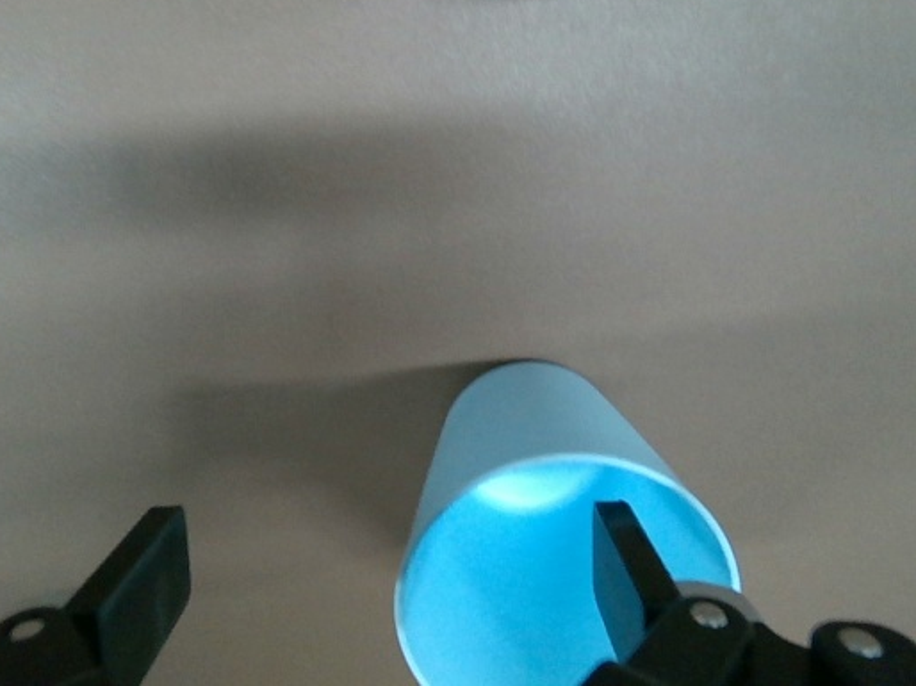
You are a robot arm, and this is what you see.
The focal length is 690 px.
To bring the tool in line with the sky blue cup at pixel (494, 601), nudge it right.
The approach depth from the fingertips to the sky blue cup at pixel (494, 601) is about 0.029 metres.
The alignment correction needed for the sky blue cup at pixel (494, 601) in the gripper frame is 0.027 metres right and 0.042 metres down.
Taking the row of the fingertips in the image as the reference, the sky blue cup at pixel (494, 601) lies below it.
